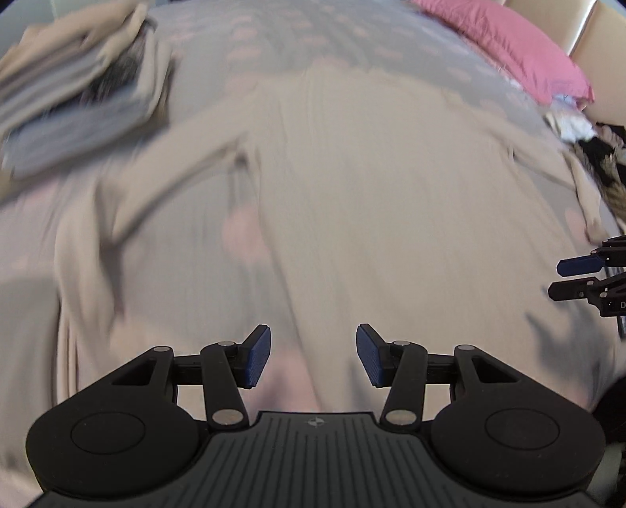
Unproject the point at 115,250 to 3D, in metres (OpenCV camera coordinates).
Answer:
(-0.202, -0.005, 0.252)

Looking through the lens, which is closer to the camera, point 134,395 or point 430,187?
point 134,395

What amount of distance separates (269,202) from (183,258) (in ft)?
0.334

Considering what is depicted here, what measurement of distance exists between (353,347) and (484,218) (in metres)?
0.231

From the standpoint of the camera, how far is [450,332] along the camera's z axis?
24.1cm

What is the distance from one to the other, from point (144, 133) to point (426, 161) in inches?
14.83

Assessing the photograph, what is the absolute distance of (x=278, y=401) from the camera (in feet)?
0.668

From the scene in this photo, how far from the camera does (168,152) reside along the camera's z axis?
32.4 cm

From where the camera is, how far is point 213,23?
61.6 centimetres

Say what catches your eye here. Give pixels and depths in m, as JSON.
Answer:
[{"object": "pink pillow", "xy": [504, 41], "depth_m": 0.636}]

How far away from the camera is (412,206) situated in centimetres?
30.9

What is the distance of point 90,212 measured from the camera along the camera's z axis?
0.198 meters

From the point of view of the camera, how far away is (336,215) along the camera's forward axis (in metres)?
0.293

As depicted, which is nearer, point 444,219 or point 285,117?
point 444,219

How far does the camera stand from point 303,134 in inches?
13.99

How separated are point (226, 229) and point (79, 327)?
16.8 centimetres

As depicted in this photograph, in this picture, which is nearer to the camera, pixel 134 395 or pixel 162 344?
pixel 134 395

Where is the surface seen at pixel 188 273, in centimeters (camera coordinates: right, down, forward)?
(-11.2, 1.8, 25.0)
